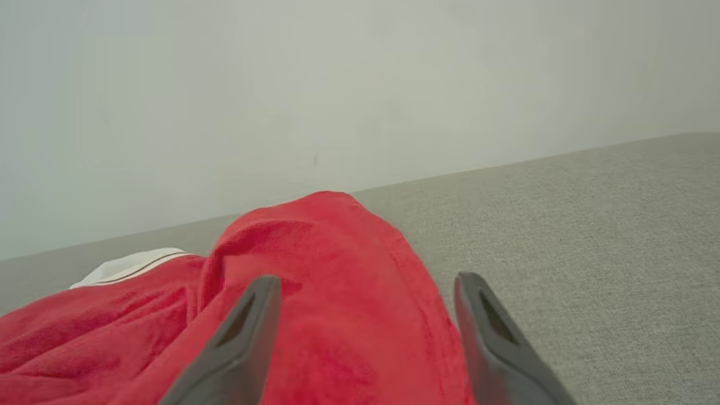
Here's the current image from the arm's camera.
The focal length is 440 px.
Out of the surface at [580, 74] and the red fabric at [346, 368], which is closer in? The red fabric at [346, 368] is closer to the camera.
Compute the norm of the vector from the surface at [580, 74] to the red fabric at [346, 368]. Somewhere around 505 mm.
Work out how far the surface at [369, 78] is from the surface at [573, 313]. About 437 mm.
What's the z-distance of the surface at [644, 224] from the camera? Close to 289 mm.
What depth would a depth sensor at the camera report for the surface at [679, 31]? 526 mm or so.
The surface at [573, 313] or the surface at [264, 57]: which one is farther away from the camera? The surface at [264, 57], it's more distant.
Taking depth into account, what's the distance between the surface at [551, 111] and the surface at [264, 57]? Best guess: 376 mm.
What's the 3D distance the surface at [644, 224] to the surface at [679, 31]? About 371 mm, straight-line.
